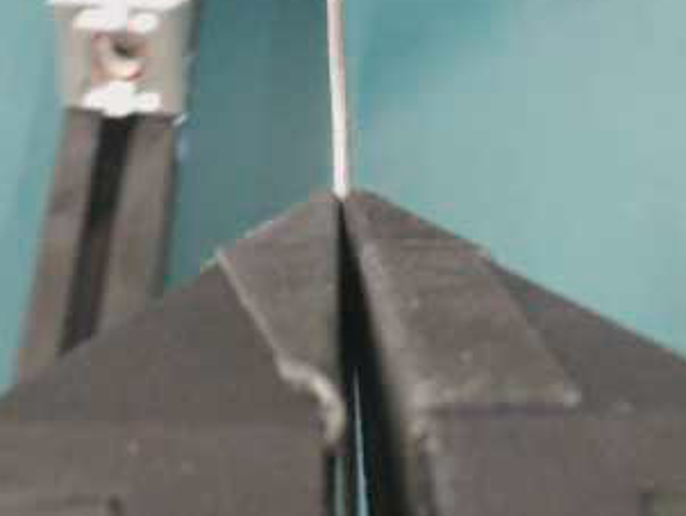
* **range to the spot at pixel [282, 128]:** 30.0 centimeters
* **range the spot at pixel [64, 478] to the spot at pixel [291, 283]:** 3.9 centimeters
* **the spot at pixel [48, 26] range from camera:** 31.0 centimeters
